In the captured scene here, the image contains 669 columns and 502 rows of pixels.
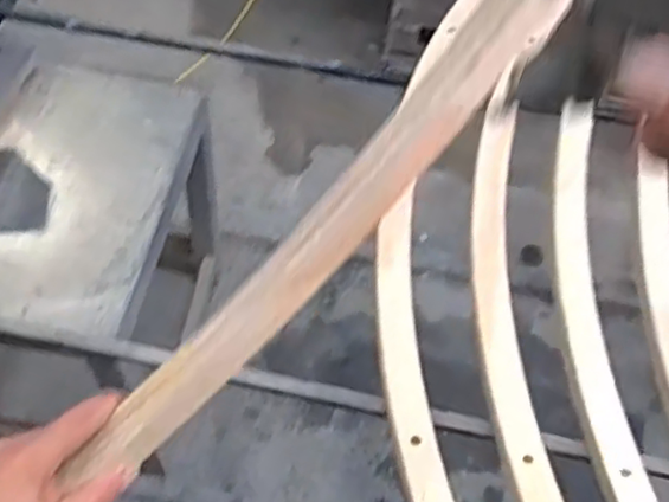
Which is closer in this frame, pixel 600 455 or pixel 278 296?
pixel 278 296

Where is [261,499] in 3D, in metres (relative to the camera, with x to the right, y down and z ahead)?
(-0.141, 0.478, 1.458)

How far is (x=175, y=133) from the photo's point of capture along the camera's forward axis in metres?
1.136

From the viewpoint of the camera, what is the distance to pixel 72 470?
1.619ft

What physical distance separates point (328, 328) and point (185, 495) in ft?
1.471

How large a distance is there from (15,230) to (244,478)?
697 mm

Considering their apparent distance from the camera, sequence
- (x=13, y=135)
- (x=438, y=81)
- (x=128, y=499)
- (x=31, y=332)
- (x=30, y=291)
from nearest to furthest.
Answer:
(x=438, y=81) → (x=31, y=332) → (x=30, y=291) → (x=13, y=135) → (x=128, y=499)

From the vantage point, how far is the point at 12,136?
111.7cm

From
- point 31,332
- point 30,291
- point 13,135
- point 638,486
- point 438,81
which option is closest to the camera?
point 438,81

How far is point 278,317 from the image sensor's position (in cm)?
51.6

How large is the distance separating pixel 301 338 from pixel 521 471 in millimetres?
937

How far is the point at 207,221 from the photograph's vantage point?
58.25 inches

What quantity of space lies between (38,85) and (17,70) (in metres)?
0.048

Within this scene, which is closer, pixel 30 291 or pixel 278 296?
pixel 278 296

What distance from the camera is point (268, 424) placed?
1.537 m

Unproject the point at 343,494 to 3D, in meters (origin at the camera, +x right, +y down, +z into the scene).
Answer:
(0.018, 0.476, 1.481)

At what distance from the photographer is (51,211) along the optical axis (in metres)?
1.049

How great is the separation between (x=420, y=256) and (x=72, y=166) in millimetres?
934

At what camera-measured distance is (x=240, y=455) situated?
1.523 metres

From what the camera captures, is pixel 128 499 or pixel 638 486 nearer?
pixel 638 486

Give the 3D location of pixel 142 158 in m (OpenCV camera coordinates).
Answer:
(-0.273, -0.132, 1.078)

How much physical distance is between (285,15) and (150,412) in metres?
1.945

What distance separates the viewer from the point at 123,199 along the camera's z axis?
3.426 feet
